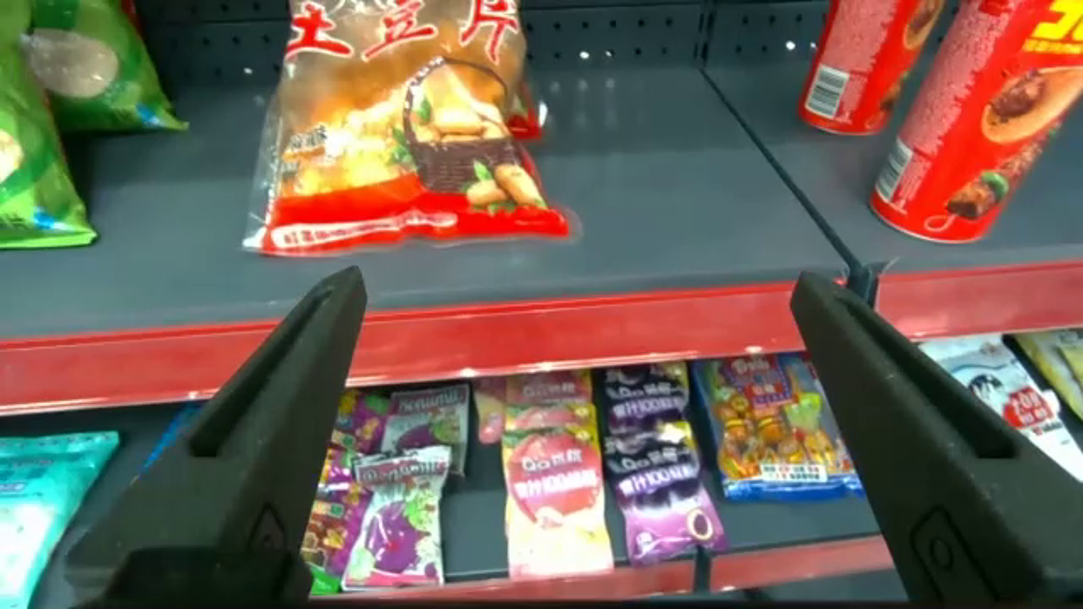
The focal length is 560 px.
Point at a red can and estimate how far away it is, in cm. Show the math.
Pixel: (877, 31)
Opposite edges: (820, 44), (905, 72)
Size in pixels = sqrt((905 - 820)^2 + (72 - 44)^2) = 89 px
Real size ≈ 6.0 cm
Distance from the camera = focal length * real size / size in pixels = 560 * 6.0 / 89 = 37.8 cm
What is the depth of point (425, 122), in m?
0.30
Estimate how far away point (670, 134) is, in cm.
41.7
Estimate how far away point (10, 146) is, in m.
0.31
